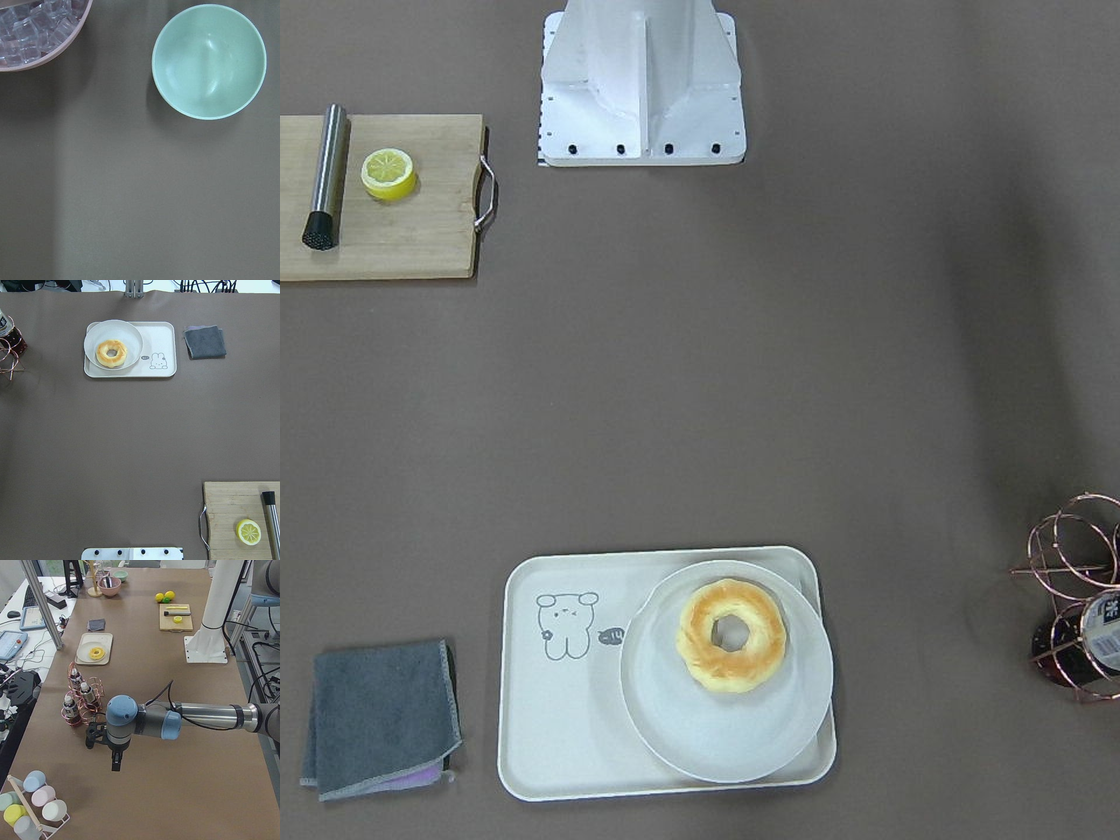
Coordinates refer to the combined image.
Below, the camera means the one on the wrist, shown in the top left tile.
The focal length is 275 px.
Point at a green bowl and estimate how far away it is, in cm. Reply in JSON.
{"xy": [208, 60], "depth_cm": 37.5}
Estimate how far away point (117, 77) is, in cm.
38.0
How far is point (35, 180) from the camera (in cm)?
38.3
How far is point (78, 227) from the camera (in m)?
0.39
